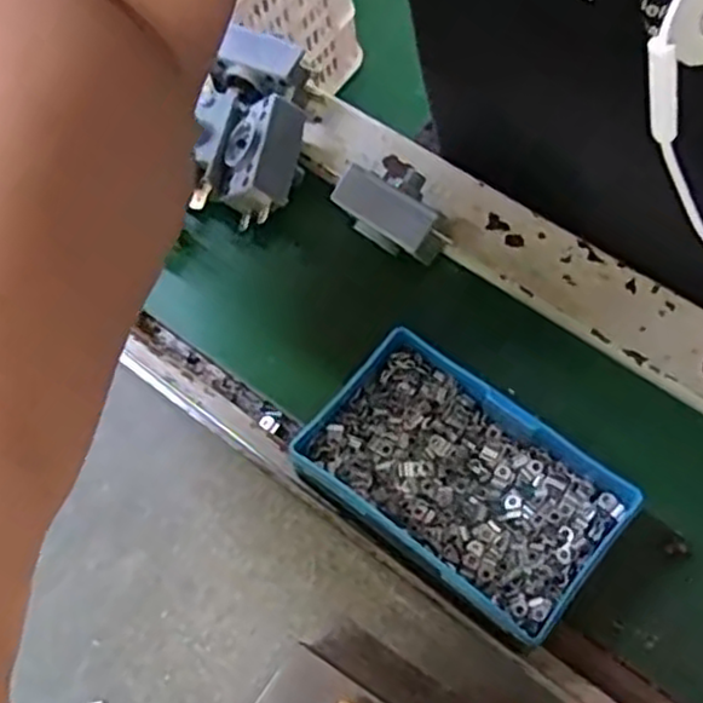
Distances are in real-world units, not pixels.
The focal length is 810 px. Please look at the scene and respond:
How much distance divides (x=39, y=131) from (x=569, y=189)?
0.798ft

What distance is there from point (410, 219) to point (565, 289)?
7.3 cm

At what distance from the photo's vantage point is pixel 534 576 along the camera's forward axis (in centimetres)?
29.0

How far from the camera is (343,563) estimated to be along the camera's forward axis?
11.03 inches

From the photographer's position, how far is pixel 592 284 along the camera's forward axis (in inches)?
13.60

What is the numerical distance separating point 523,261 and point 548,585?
0.140m

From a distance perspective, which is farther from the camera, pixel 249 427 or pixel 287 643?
pixel 249 427

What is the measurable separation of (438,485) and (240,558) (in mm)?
82

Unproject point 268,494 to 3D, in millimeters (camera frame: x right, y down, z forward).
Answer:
(-31, 53, 294)

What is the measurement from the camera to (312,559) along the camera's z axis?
11.04 inches

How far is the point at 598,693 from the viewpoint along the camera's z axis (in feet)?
0.906

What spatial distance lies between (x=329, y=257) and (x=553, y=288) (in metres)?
0.102

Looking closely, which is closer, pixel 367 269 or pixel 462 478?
pixel 462 478

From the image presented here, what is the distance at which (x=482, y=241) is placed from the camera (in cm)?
35.9

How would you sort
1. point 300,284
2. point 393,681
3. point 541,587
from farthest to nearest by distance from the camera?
point 300,284, point 541,587, point 393,681

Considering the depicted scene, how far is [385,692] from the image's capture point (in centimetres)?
25.9

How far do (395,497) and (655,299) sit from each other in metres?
0.140

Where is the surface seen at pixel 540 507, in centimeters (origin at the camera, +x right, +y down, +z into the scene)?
(7.3, 6.0, 30.5)

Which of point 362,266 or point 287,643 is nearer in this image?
point 287,643

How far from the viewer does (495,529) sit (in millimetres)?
302

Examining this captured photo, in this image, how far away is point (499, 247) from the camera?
357 millimetres

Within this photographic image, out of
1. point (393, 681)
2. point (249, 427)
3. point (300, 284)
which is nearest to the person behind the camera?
point (393, 681)

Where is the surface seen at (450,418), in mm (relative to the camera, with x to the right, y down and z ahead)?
(40, 27, 319)
